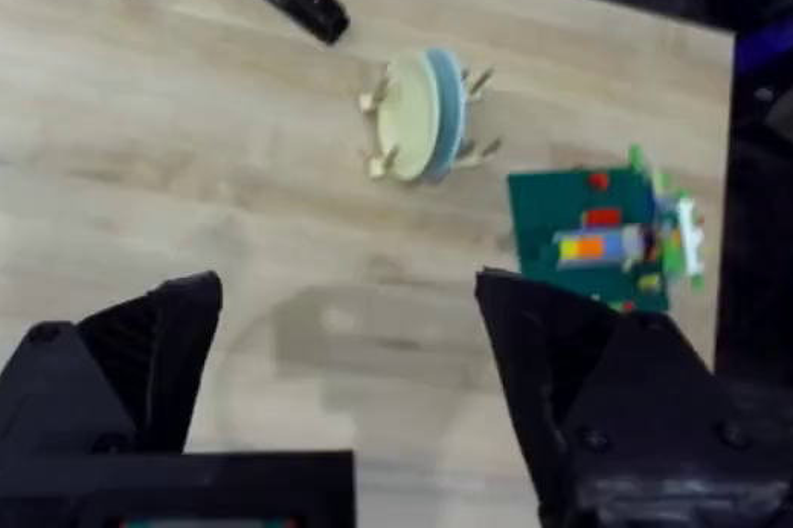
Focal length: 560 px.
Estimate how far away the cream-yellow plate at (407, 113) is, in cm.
49.3
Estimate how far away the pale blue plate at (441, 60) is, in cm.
47.0
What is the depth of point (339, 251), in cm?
54.2
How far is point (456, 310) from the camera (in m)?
0.552
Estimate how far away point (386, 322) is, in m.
0.540
